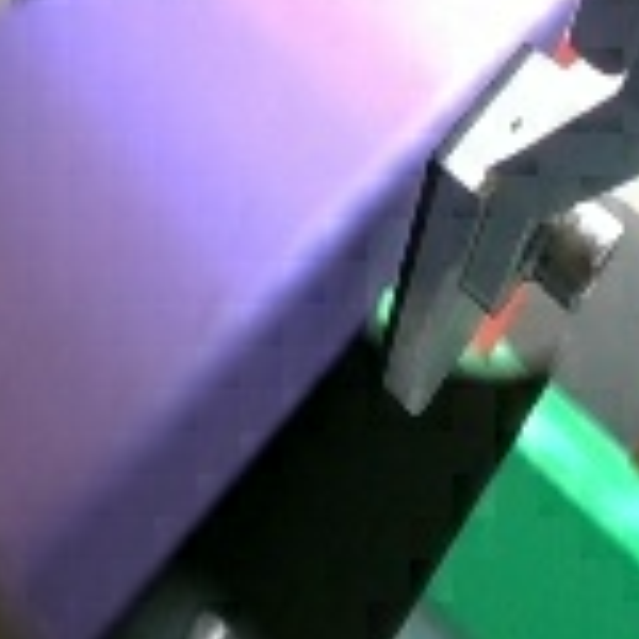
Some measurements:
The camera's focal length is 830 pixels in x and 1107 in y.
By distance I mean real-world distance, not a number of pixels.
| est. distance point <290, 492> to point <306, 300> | 53 mm |
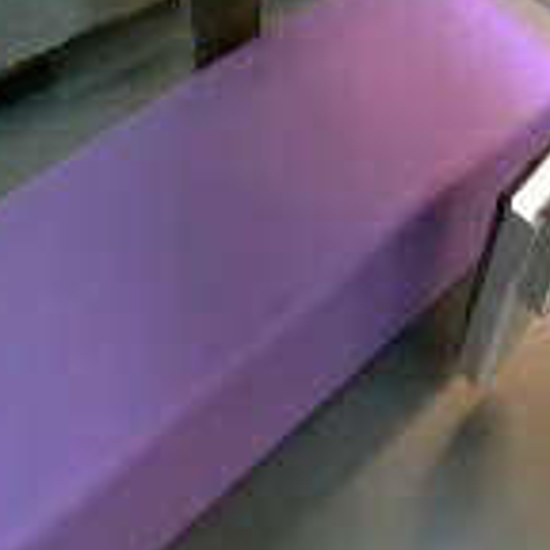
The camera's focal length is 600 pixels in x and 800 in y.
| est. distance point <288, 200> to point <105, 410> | 48 mm |
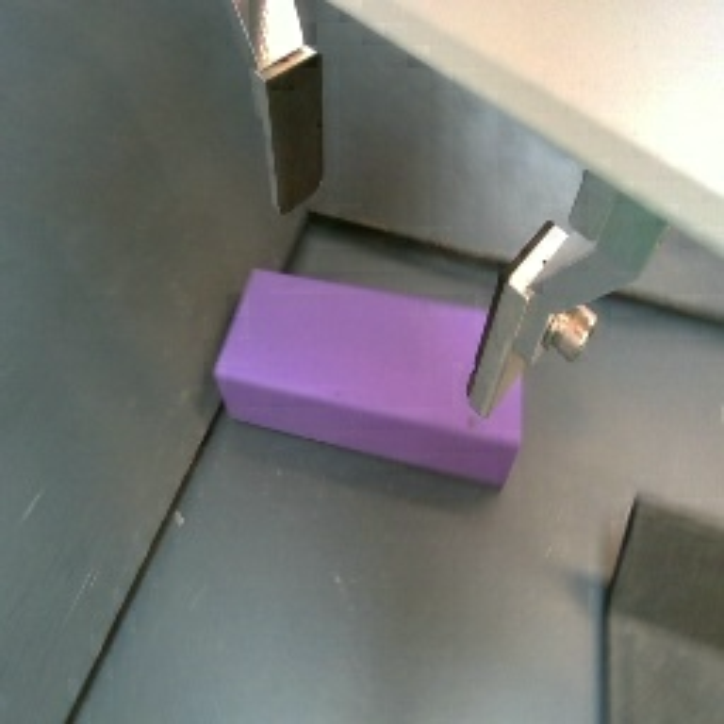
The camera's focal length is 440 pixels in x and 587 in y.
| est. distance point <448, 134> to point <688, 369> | 177 mm |
